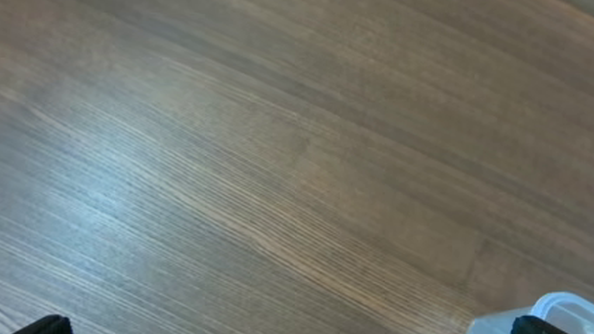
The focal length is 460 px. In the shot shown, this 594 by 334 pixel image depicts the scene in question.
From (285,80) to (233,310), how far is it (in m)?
0.194

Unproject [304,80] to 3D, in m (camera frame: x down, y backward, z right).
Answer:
(-0.074, -0.397, 0.006)

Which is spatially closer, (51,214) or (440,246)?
(51,214)

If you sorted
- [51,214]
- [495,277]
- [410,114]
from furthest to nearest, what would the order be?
[410,114]
[495,277]
[51,214]

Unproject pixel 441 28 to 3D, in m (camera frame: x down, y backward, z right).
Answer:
(-0.132, -0.437, 0.138)

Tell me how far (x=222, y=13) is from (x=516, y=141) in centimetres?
28.5

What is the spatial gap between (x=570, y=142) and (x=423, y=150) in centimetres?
14.4

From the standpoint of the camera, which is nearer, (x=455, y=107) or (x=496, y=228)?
(x=496, y=228)

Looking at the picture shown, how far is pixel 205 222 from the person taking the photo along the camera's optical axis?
34.2 cm

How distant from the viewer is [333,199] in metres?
0.362

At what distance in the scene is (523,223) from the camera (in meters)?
0.378

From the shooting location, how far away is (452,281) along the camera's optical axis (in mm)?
353

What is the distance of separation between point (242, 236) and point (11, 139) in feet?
0.622

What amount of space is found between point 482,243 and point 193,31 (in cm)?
30.2

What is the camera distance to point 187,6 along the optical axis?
407 millimetres

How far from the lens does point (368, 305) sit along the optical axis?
33.7 centimetres

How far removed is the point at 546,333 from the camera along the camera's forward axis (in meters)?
0.082

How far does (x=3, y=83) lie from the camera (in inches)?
14.11

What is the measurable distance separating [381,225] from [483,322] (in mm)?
105

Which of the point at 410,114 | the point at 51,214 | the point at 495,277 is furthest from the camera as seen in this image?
the point at 410,114

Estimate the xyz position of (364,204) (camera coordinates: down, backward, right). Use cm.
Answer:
(3.0, -36.5, 5.4)

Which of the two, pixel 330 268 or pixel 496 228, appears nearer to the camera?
pixel 330 268

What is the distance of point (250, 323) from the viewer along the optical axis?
322mm
